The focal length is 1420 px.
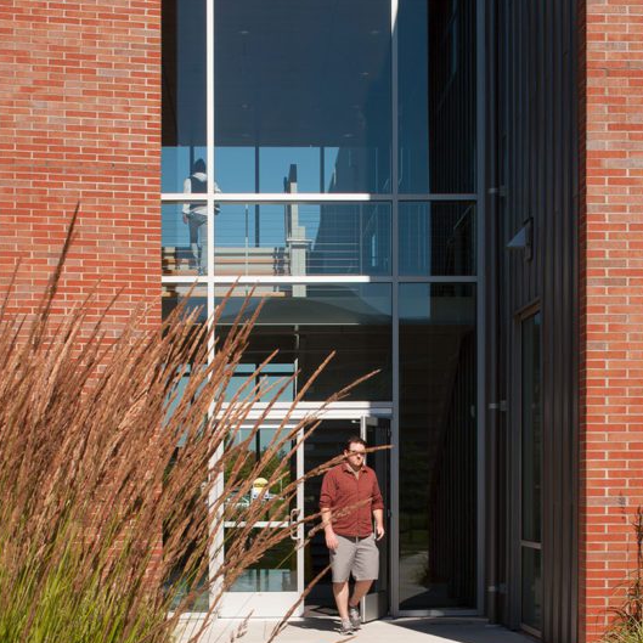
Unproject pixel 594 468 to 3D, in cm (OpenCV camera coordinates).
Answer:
(172, 92, 888)

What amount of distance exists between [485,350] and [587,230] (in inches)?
144

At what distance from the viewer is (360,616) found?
39.5 ft

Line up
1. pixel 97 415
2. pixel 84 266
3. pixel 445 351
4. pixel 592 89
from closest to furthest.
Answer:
pixel 97 415 < pixel 592 89 < pixel 84 266 < pixel 445 351

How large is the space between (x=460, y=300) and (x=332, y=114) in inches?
80.1

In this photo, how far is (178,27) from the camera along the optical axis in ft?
41.9

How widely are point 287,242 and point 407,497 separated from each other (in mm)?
2523

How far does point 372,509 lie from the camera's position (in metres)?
11.5

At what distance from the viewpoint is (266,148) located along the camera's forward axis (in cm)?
1269

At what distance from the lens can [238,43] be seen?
1273 centimetres

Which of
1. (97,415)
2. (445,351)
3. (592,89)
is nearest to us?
(97,415)

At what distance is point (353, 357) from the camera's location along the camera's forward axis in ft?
41.7

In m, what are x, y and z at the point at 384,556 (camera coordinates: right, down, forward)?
(0.56, 2.08, 12.60)

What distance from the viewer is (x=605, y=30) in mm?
9074

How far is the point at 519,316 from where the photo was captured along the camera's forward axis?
11.8 metres

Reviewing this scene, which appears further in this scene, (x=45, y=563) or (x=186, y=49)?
(x=186, y=49)

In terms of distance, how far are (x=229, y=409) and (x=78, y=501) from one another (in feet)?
1.12

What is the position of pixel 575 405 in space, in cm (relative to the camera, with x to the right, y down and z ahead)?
(168, 55, 934)

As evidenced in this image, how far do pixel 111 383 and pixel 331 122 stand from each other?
10.2 m

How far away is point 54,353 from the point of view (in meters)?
3.04

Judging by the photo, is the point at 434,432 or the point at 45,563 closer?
the point at 45,563

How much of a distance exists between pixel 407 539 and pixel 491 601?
0.92 m

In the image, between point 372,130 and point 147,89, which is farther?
point 372,130
